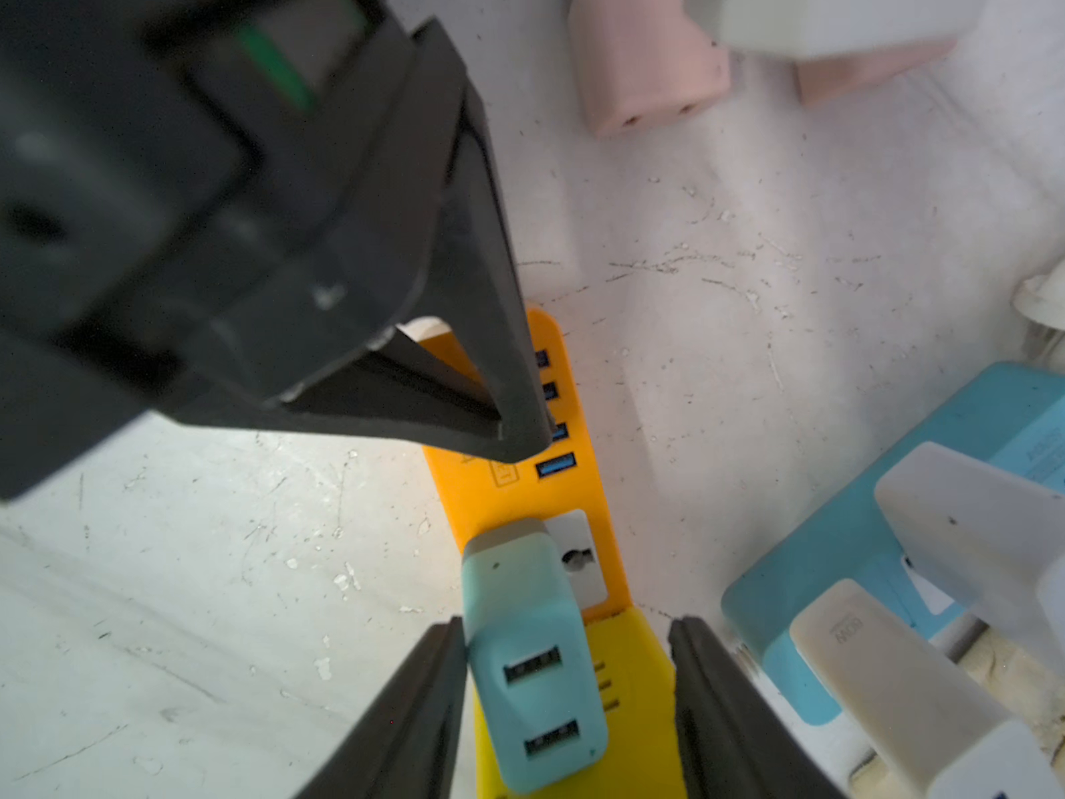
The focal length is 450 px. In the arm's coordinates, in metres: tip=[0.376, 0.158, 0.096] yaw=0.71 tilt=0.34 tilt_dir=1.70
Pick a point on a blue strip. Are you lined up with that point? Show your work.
Blue strip: at (1008, 442)
Where the gripper would land: (564, 631)
Error right in the image ~ 0.173 m
Error up in the image ~ 0.020 m
Image right, in the arm's axes = (cos(yaw), sin(yaw)) = (cos(0.71), sin(0.71)) = (0.758, 0.652)
Image up, in the arm's axes = (-sin(yaw), cos(yaw)) = (-0.652, 0.758)
Move = error right * image right + error up * image up = 0.173 * (0.758, 0.652) + 0.020 * (-0.652, 0.758) = (0.118, 0.128) m
New position = tip + move = (0.376, 0.158) + (0.118, 0.128) = (0.494, 0.286) m
Distance to move = sqrt(0.118**2 + 0.128**2) = 0.174 m
Lined up (within 0.02 m)? 0.174 >= 0.02, so no
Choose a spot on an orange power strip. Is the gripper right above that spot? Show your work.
Orange power strip: at (464, 495)
Where the gripper would land: (564, 631)
Error right in the image ~ -0.023 m
Error up in the image ~ 0.013 m
Image right, in the arm's axes = (cos(yaw), sin(yaw)) = (cos(0.71), sin(0.71)) = (0.758, 0.652)
Image up, in the arm's axes = (-sin(yaw), cos(yaw)) = (-0.652, 0.758)
Move = error right * image right + error up * image up = -0.023 * (0.758, 0.652) + 0.013 * (-0.652, 0.758) = (-0.026, -0.005) m
New position = tip + move = (0.376, 0.158) + (-0.026, -0.005) = (0.350, 0.153) m
Distance to move = sqrt((-0.026)**2 + (-0.005)**2) = 0.026 m
Lined up (within 0.02 m)? 0.026 >= 0.02, so no
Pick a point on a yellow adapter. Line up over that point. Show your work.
Yellow adapter: at (631, 662)
Where the gripper would land: (564, 631)
Error right in the image ~ 0.023 m
Error up in the image ~ -0.029 m
Image right, in the arm's axes = (cos(yaw), sin(yaw)) = (cos(0.71), sin(0.71)) = (0.758, 0.652)
Image up, in the arm's axes = (-sin(yaw), cos(yaw)) = (-0.652, 0.758)
Move = error right * image right + error up * image up = 0.023 * (0.758, 0.652) + (-0.029) * (-0.652, 0.758) = (0.036, -0.007) m
New position = tip + move = (0.376, 0.158) + (0.036, -0.007) = (0.412, 0.151) m
Distance to move = sqrt(0.036**2 + (-0.007)**2) = 0.037 m
Already lined up (within 0.02 m)? 0.037 >= 0.02, so no
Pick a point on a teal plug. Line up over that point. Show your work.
Teal plug: at (529, 657)
Where the gripper would land: (564, 631)
Error right in the image ~ -0.008 m
Error up in the image ~ -0.005 m
Image right, in the arm's axes = (cos(yaw), sin(yaw)) = (cos(0.71), sin(0.71)) = (0.758, 0.652)
Image up, in the arm's axes = (-sin(yaw), cos(yaw)) = (-0.652, 0.758)
Move = error right * image right + error up * image up = -0.008 * (0.758, 0.652) + (-0.005) * (-0.652, 0.758) = (-0.003, -0.009) m
New position = tip + move = (0.376, 0.158) + (-0.003, -0.009) = (0.373, 0.149) m
Distance to move = sqrt((-0.003)**2 + (-0.009)**2) = 0.009 m
Already lined up (within 0.02 m)? 0.009 < 0.02, so yes
